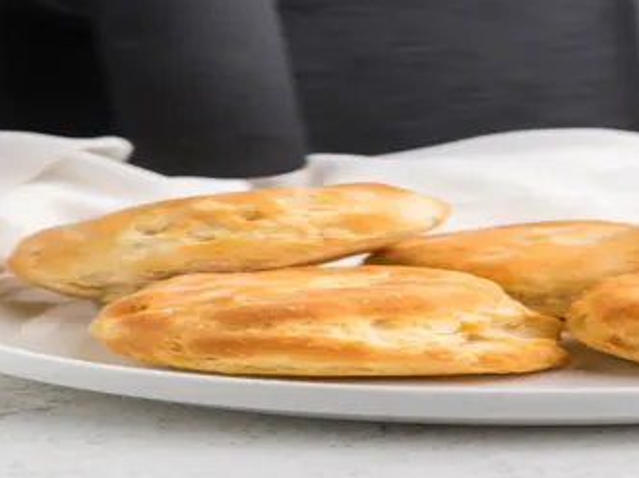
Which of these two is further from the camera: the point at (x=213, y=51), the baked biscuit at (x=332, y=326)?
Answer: It would be the point at (x=213, y=51).
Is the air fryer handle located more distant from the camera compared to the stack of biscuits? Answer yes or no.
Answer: Yes.
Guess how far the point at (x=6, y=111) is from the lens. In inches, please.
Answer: I'd say 32.4 in.
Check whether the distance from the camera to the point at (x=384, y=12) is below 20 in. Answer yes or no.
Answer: No.
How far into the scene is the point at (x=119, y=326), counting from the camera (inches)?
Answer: It's about 16.1 in away.
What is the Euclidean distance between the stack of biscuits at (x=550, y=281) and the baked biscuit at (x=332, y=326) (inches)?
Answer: Close to 2.7 in.
